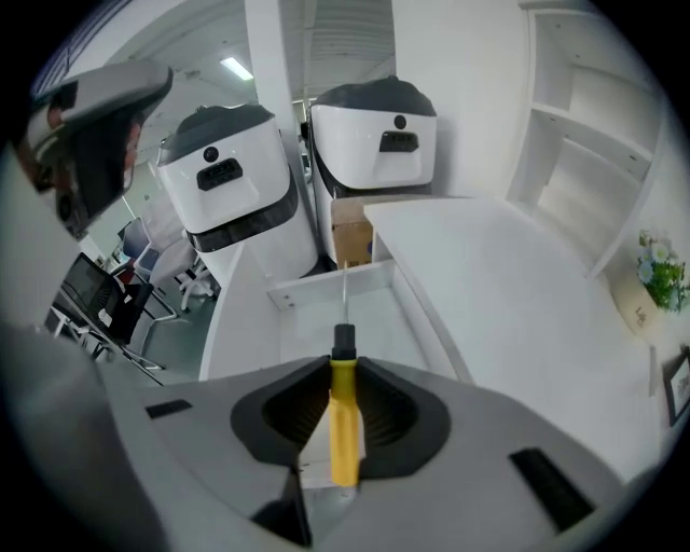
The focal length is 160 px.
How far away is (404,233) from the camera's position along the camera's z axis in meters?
0.22

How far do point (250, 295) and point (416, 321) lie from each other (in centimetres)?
30.5

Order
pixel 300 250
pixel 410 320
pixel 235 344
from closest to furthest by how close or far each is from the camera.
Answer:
pixel 235 344, pixel 410 320, pixel 300 250

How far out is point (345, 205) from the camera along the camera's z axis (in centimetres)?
45.7

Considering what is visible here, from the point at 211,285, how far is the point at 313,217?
1.22m

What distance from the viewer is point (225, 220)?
516mm

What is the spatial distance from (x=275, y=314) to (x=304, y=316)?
65 millimetres

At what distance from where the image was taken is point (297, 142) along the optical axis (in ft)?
2.88

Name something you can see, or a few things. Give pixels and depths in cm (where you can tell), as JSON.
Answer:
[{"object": "open drawer", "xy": [314, 286], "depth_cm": 33.6}, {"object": "screwdriver", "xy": [345, 430]}]

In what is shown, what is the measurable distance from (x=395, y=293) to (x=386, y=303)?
0.110ft

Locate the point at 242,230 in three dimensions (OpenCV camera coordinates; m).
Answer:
(-0.426, -0.188, 0.571)

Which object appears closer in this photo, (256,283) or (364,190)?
(256,283)

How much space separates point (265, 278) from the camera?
1.074 ft

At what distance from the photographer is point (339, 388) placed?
9.8 centimetres

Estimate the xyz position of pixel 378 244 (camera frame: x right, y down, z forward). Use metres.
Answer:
(0.065, -0.070, 0.337)

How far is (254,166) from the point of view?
0.47 meters

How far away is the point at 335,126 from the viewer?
449 millimetres

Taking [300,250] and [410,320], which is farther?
[300,250]
